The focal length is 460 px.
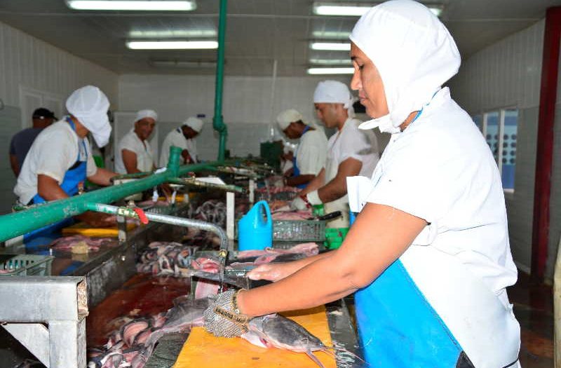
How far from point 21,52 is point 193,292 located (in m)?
8.37

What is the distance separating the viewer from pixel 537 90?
24.0 feet

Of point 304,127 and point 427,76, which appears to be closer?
point 427,76

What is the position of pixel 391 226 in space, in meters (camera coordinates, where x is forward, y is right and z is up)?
(1.30, 0.31, -0.12)

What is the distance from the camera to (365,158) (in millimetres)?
4777

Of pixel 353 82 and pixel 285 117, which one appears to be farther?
pixel 285 117

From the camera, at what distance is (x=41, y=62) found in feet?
31.0

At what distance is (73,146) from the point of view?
4141 mm

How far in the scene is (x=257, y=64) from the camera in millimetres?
11820

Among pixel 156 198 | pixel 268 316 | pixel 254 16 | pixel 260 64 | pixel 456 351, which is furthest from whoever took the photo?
pixel 260 64

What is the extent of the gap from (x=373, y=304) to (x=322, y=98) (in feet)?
12.2

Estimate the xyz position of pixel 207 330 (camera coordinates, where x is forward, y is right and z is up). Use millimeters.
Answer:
(1794, -281, -567)

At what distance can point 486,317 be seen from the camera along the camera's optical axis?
144 cm

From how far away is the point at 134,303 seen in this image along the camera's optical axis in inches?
123

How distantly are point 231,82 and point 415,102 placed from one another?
1259 cm

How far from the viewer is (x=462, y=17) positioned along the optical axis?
7301mm

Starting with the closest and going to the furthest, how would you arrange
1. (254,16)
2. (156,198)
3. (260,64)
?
(156,198) → (254,16) → (260,64)

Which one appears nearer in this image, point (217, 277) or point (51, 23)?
point (217, 277)

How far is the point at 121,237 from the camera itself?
12.2 ft

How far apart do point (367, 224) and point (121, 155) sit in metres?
6.88

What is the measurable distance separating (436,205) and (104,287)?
8.77ft

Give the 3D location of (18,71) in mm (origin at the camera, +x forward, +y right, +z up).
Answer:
(8617, -4867, 2098)

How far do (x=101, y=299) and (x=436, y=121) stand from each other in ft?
8.69
